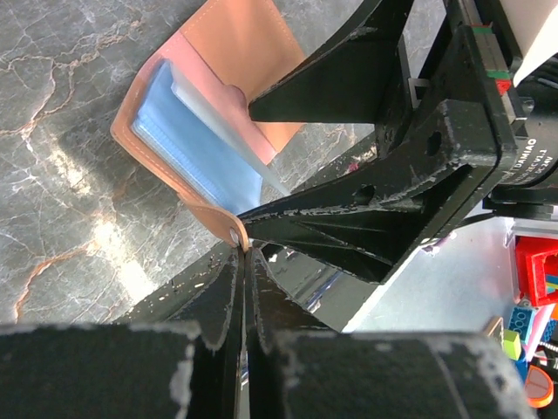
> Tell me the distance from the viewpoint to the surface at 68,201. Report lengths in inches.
~7.2 inches
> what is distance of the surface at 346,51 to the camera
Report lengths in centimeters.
~19.6 centimeters
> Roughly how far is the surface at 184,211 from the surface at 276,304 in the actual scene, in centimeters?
~15.6 centimeters
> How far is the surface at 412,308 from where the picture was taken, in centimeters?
~45.8 centimeters
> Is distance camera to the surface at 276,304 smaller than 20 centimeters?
yes
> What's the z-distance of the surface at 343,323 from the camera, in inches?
~14.1 inches
